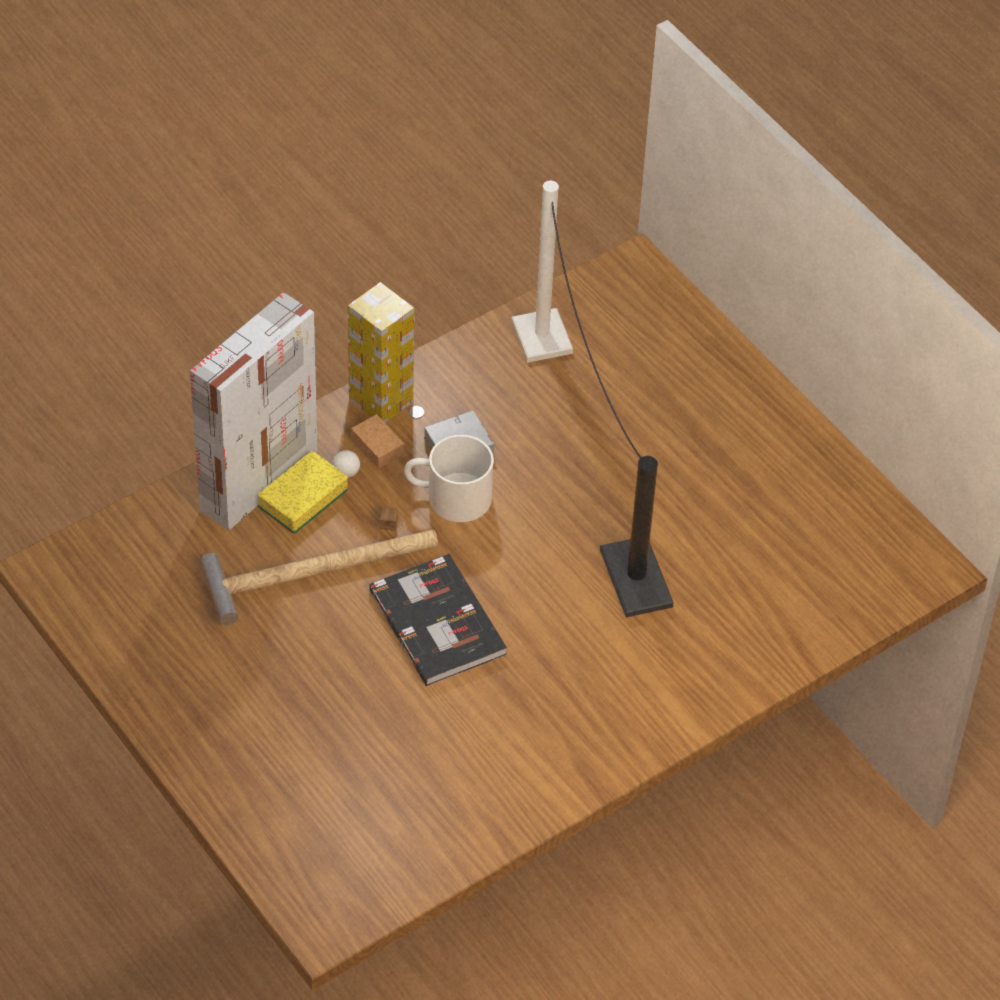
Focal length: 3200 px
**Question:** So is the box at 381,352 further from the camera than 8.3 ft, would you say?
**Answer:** yes

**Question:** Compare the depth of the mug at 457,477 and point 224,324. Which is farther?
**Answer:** point 224,324

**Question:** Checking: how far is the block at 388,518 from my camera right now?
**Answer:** 15.0 ft

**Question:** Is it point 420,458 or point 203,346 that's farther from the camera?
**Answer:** point 203,346

